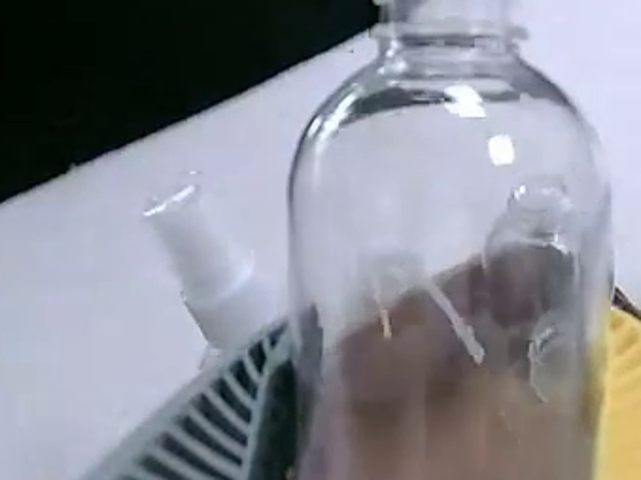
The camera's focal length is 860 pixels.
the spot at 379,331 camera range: 10.1 cm
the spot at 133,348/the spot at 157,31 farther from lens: The spot at 157,31
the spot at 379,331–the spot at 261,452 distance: 1.9 cm
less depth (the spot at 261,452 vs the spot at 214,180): The spot at 261,452
